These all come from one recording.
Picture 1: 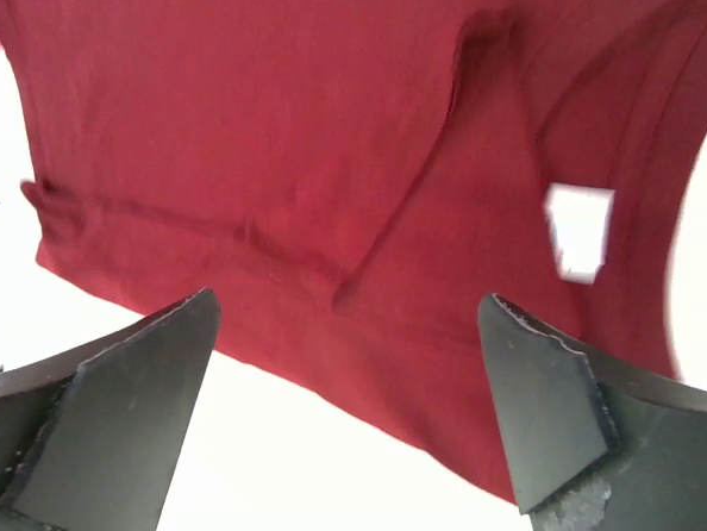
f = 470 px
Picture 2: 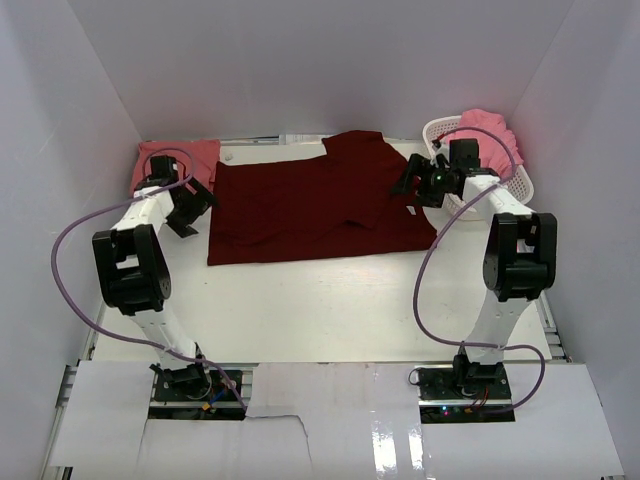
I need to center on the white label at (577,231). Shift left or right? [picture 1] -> right
